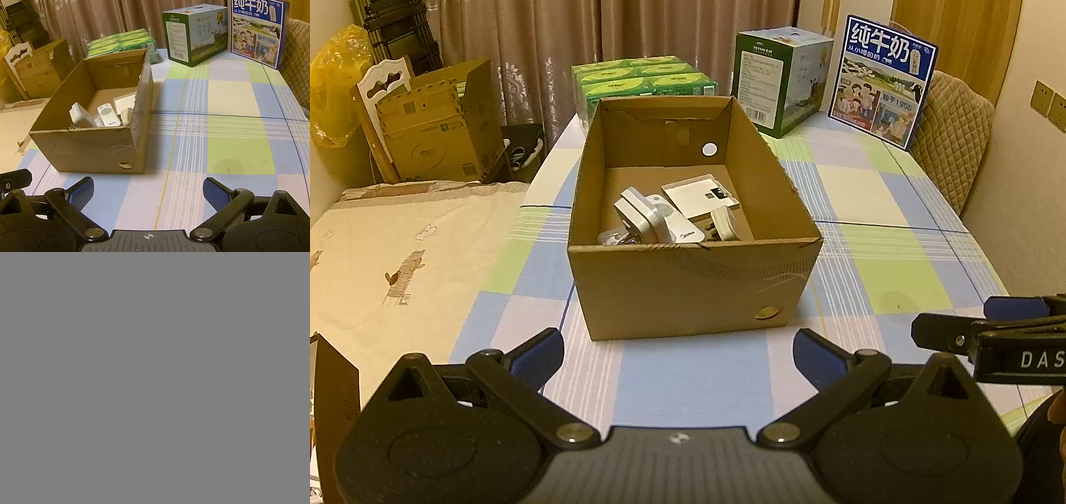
camera distance: the checked desk at pixel (235, 122) less than the point at (109, 217)? Write 1 for yes and 0 for no. 0
camera distance: the point at (12, 25) less than the point at (294, 75)? Write 1 for yes and 0 for no. 0
camera distance: the point at (196, 122) less than the point at (18, 116)? Write 1 for yes and 0 for no. 1
camera distance: the point at (279, 133) less than the point at (243, 3)? Write 1 for yes and 0 for no. 1
How far from the point at (12, 25) is the checked desk at pixel (235, 122), in cm? roughly 200.0 centimeters
Estimate how far the point at (279, 133) lies from the point at (243, 3) in the physical scene. (Unit: cm) I'd say 50.6 centimeters.
